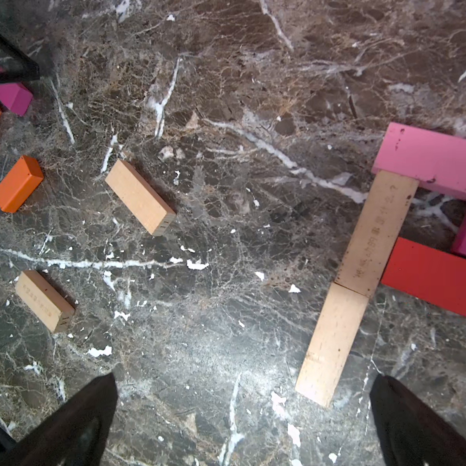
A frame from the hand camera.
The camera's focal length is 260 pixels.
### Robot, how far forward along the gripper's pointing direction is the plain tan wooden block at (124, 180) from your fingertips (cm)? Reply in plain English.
The remaining forward travel before the fingers are even with the plain tan wooden block at (124, 180) is 17.6 cm.

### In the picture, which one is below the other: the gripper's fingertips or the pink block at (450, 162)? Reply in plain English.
In the picture, the gripper's fingertips are below the pink block at (450, 162).

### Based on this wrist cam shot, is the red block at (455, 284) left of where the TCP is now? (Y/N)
N

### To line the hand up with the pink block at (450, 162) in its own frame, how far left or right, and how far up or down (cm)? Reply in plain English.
In the end effector's frame, pointing the fingers straight at the pink block at (450, 162) calls for a shift of 12.4 cm to the right and 5.7 cm up.

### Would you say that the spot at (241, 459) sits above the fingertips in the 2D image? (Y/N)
N.

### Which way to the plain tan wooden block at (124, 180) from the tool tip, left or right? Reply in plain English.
Relative to the end effector, the plain tan wooden block at (124, 180) falls on the left.

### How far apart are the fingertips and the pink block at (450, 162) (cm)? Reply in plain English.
From the fingertips, the distance to the pink block at (450, 162) comes to 16.8 cm.

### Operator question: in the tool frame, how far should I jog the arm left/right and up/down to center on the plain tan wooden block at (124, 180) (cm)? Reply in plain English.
To center the plain tan wooden block at (124, 180) on the tool axis, the gripper moves 11.0 cm to the left and 2.5 cm up.

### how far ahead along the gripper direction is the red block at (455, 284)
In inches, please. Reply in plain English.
Moving straight along its axis, the tool tip reaches the level of the red block at (455, 284) after 2.5 in.

